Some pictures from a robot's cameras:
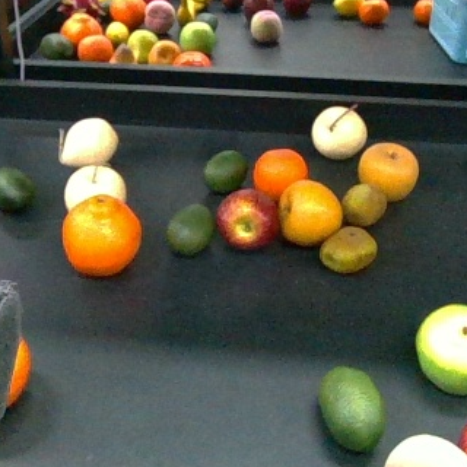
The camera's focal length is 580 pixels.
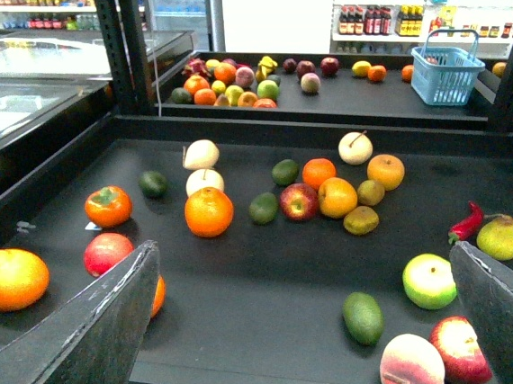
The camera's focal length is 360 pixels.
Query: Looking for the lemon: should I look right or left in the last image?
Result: Right.
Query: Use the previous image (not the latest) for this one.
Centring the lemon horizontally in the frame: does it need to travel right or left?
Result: Left.
